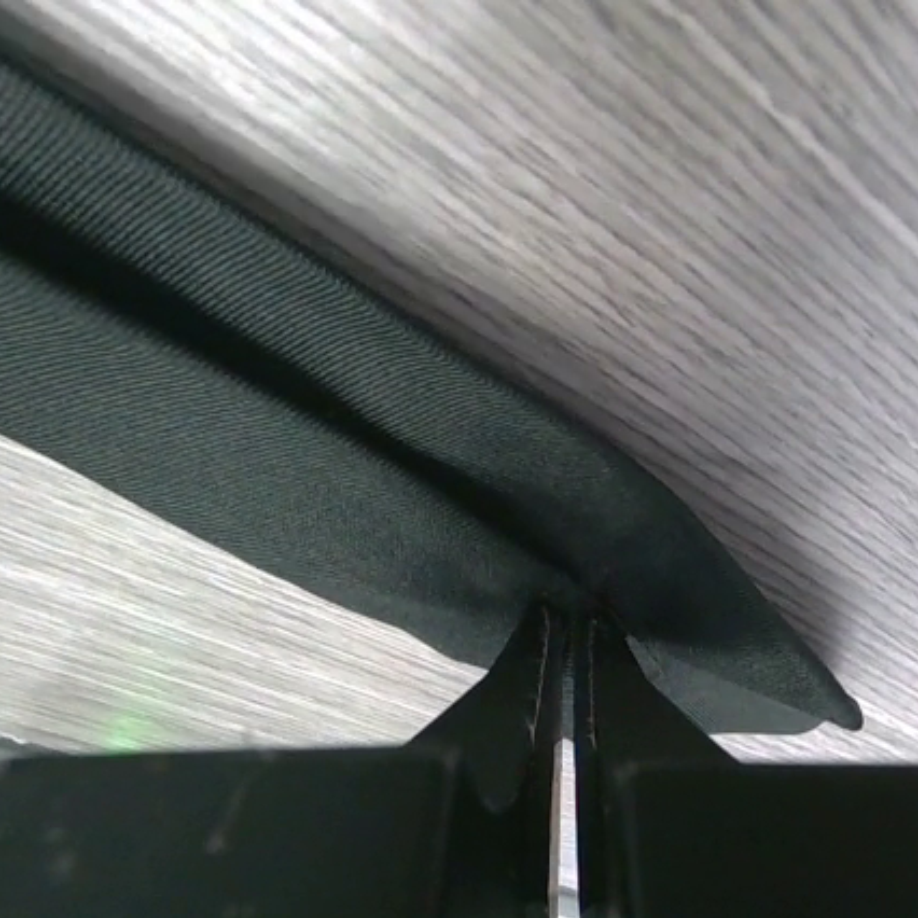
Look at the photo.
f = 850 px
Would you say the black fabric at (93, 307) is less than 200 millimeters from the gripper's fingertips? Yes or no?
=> Yes.
